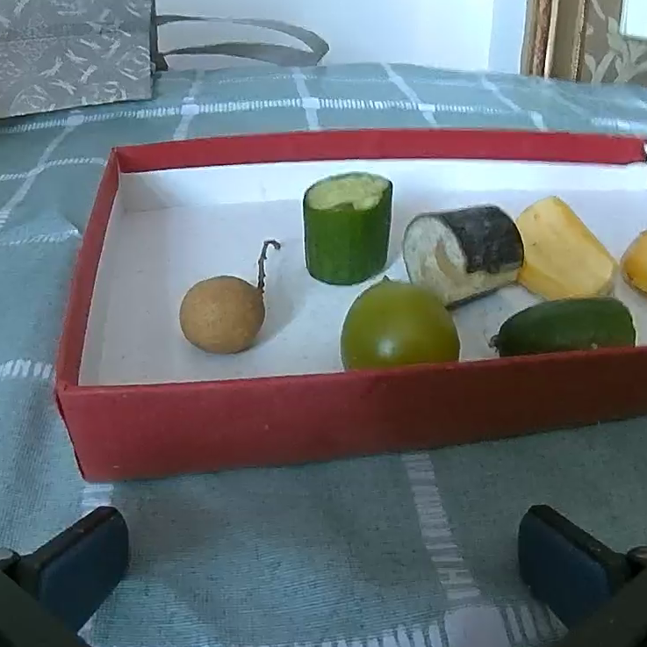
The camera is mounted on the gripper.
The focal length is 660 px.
Please work out how wide the cucumber stub seen at x=348, y=207 is. Answer: 32 millimetres
i need the depth for the cucumber stub seen at x=348, y=207 Answer: 234 millimetres
Looking at this photo, what's the depth of the red box seen at x=143, y=429? Answer: 164 millimetres
